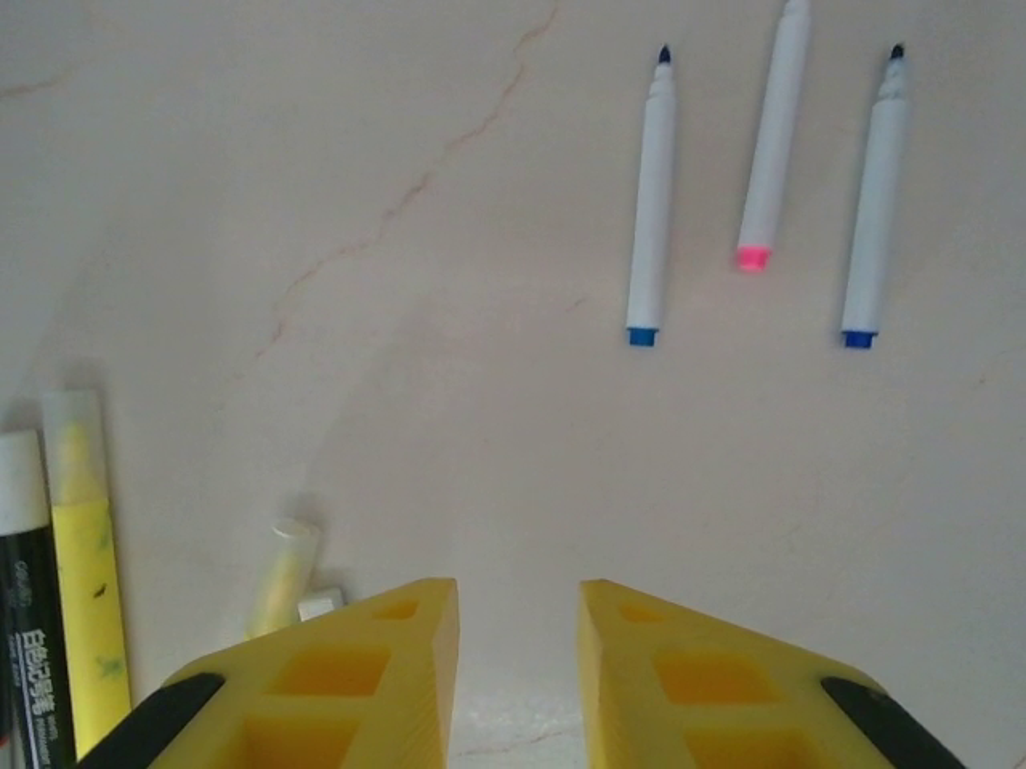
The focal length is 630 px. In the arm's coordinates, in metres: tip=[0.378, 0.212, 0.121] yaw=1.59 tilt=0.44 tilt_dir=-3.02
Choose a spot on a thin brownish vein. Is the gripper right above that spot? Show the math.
Thin brownish vein: at (403, 199)
Spot straight below the gripper: (532, 482)
Offset right in the image ≈ -0.040 m
Offset up in the image ≈ 0.088 m
Image right, in the arm's axes = (cos(yaw), sin(yaw)) = (cos(1.59), sin(1.59)) = (-0.019, 1.000)
Image up, in the arm's axes = (-sin(yaw), cos(yaw)) = (-1.000, -0.019)
Move = offset right × image right + offset up × image up = -0.040 × (-0.019, 1.000) + 0.088 × (-1.000, -0.019) = (-0.087, -0.042) m
Target = tip + move = (0.378, 0.212) + (-0.087, -0.042) = (0.291, 0.170) m
Distance to move = √((-0.087)² + (-0.042)²) = 0.097 m
Lined up (within 0.02 m)? 0.097 ≥ 0.02, so no
